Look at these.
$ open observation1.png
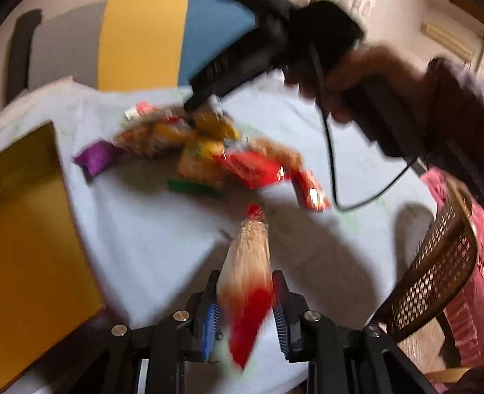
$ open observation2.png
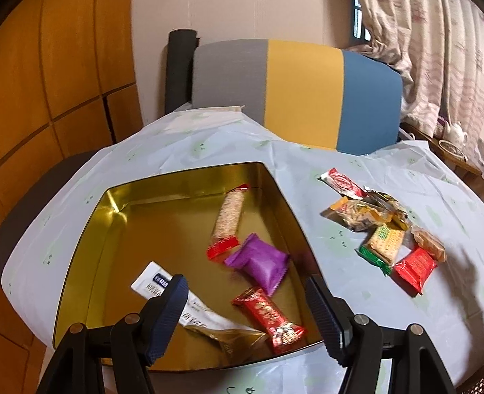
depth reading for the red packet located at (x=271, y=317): 17 cm
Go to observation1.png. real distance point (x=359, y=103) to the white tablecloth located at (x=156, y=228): 20 cm
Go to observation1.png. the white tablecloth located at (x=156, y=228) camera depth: 18 cm
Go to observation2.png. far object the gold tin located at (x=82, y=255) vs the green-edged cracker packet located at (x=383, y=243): the green-edged cracker packet
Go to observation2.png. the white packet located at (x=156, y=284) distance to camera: 21 cm
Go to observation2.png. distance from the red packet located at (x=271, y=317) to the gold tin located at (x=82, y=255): 24 cm
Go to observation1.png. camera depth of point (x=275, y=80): 82 cm
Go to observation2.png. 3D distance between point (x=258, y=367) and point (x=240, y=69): 108 cm
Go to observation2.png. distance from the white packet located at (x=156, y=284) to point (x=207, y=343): 9 cm
